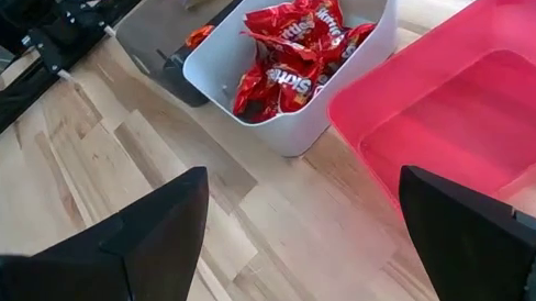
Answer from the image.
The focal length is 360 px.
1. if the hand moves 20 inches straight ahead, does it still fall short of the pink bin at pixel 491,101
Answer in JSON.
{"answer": false}
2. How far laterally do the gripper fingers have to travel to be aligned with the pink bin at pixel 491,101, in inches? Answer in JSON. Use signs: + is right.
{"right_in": 7}
